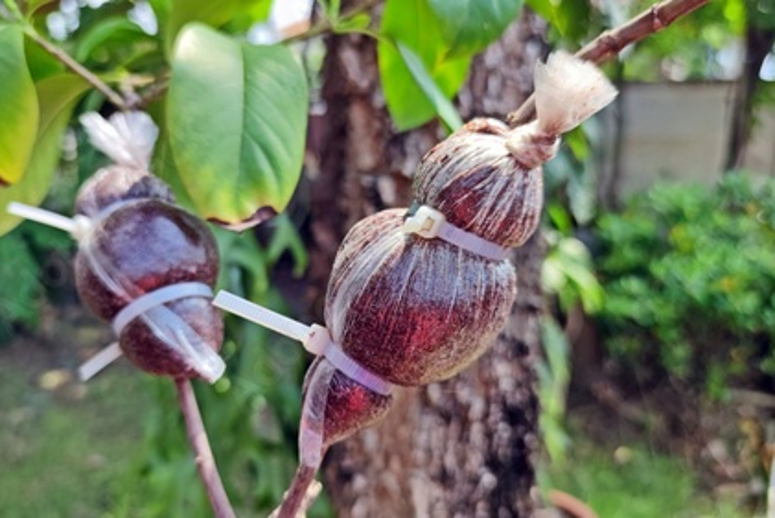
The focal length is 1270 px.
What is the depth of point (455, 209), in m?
0.364
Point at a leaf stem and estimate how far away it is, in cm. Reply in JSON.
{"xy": [78, 69], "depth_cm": 45.3}
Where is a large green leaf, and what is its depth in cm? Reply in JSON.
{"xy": [236, 124], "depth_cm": 38.8}
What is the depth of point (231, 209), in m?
0.389
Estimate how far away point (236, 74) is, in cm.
39.5
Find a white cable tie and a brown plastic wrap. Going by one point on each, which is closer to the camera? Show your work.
White cable tie: at (304, 336), depth ≈ 37.9 cm
Brown plastic wrap: at (146, 257), depth ≈ 42.3 cm
Comparison: 37.9 < 42.3
Closer: white cable tie
